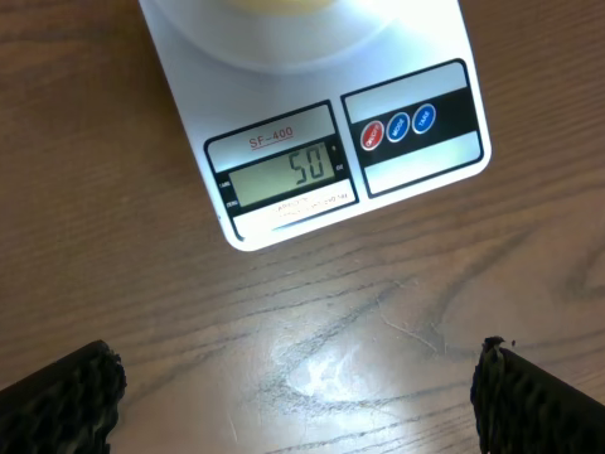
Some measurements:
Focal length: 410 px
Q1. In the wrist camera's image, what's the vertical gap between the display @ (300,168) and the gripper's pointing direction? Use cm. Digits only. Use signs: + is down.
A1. -0.7

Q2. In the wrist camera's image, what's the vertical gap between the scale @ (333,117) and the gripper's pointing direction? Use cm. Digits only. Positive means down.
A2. -3.1

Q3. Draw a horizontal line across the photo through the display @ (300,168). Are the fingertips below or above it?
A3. below

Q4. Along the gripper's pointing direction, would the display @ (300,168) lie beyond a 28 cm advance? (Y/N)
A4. N

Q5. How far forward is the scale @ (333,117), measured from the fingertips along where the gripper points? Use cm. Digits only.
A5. 14.0

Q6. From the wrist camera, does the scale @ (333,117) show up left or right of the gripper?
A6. right

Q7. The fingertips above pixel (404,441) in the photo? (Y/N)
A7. Y

